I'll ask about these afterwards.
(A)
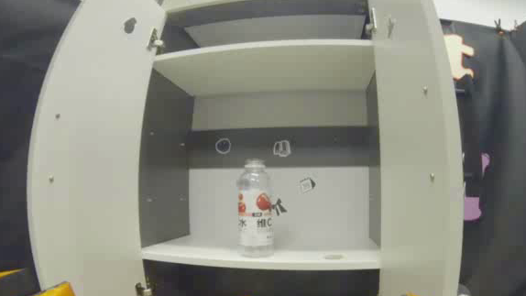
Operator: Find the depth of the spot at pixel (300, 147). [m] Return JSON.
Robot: {"value_m": 0.786}
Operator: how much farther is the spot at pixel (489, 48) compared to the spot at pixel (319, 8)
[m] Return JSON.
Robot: {"value_m": 0.277}
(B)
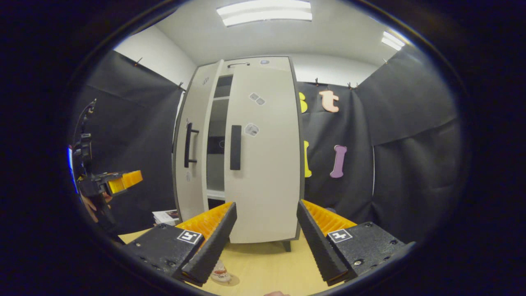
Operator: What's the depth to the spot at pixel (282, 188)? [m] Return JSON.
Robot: {"value_m": 0.422}
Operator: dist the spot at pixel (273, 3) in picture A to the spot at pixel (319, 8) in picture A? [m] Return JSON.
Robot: {"value_m": 0.103}
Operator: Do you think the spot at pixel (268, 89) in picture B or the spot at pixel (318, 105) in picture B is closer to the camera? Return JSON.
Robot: {"value": "spot at pixel (268, 89) in picture B"}
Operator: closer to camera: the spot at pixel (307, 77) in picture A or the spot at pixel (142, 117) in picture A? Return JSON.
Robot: {"value": "spot at pixel (142, 117) in picture A"}
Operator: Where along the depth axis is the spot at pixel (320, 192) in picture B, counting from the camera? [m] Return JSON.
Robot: {"value_m": 0.947}
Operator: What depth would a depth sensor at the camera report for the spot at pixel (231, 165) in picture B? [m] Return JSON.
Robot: {"value_m": 0.389}
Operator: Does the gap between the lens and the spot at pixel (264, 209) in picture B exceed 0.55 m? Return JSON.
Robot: {"value": false}
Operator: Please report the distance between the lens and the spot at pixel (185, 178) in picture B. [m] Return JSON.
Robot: {"value_m": 0.426}
